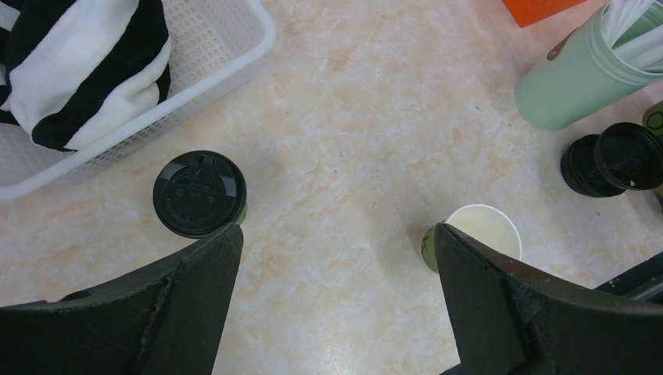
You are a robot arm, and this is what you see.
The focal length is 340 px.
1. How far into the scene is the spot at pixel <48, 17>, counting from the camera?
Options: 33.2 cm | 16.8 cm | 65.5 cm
33.2 cm
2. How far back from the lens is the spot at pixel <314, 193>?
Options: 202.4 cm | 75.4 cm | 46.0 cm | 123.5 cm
46.0 cm
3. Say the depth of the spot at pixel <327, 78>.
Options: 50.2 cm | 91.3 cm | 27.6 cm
50.2 cm
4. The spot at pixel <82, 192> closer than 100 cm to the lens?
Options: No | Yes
Yes
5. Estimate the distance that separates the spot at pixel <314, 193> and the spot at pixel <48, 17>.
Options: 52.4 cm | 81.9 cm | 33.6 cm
33.6 cm
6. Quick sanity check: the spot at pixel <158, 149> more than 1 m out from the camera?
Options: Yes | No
No
